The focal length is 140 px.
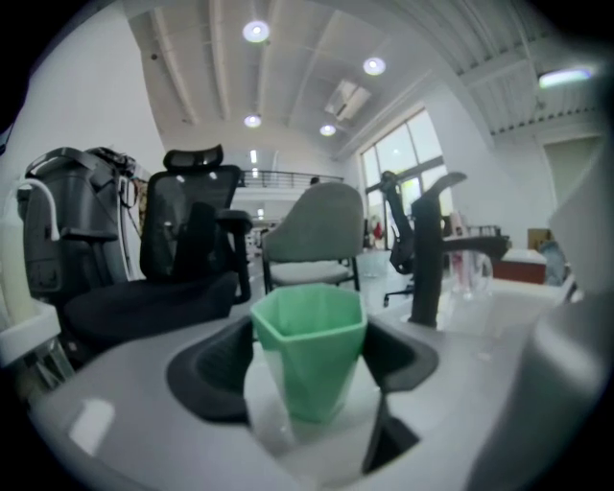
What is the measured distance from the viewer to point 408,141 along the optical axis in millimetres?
3557

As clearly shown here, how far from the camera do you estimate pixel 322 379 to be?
0.076 meters

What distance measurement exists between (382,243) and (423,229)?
5340 mm

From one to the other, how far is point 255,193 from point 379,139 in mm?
5317

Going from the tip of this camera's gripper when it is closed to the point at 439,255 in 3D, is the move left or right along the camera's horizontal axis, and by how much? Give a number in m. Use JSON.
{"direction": "right", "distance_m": 0.157}

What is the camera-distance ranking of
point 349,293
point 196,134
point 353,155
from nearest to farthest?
1. point 349,293
2. point 196,134
3. point 353,155

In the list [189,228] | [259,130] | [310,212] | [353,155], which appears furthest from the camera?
[353,155]

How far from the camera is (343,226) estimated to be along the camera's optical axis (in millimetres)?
529

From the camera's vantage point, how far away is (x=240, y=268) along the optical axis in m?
0.429

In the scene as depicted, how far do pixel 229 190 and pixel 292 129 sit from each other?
6.609 m

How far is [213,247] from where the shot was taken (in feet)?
1.905

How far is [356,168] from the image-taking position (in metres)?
5.800

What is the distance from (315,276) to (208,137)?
6.328 metres

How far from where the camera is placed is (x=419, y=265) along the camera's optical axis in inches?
6.30

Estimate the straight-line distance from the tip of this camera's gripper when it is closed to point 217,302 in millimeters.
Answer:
267

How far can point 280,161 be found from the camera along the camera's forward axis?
5.503 meters

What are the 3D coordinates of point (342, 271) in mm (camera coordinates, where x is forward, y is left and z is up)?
(729, -179, -139)

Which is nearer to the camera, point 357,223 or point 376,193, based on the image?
point 357,223

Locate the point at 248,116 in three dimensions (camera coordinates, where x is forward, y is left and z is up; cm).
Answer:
(375.3, 201.8, 438.8)

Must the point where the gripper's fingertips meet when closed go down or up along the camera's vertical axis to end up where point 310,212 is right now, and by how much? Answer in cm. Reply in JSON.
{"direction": "up", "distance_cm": 16.2}

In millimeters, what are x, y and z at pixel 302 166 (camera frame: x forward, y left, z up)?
(5948, 248, 3499)

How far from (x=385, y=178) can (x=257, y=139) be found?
582.5 cm

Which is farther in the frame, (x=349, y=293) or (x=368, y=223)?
(x=368, y=223)

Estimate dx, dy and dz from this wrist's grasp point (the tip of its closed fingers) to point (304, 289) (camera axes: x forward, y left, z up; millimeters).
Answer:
(15, 11, 14)

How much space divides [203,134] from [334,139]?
568.6 centimetres

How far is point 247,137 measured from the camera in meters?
4.565

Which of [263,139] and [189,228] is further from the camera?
[263,139]
